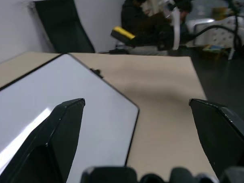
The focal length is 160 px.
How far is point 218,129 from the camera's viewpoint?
2.88 inches

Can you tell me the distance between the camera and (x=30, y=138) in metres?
0.061

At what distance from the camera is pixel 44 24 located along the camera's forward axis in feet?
2.876

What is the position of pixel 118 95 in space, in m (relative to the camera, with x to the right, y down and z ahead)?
(-0.007, 0.007, 0.331)

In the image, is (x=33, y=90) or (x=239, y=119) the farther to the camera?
(x=33, y=90)

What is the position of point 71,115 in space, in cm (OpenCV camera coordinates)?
(-2.5, 1.2, 8.0)

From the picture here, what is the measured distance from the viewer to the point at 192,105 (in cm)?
10.1

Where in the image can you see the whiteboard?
[96, 114]

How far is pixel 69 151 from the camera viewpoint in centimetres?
7.6

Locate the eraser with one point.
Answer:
(123, 32)

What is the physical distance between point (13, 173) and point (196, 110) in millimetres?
94

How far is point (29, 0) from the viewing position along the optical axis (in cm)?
81.6

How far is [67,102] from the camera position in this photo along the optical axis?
0.289 ft

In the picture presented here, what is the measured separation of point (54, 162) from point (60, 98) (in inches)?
7.52

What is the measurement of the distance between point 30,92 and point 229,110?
0.229 m

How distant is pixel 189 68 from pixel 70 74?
1.376 ft

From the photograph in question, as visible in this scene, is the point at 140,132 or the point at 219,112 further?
the point at 140,132

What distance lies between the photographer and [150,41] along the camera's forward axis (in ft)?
1.115

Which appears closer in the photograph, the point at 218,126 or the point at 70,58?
the point at 218,126
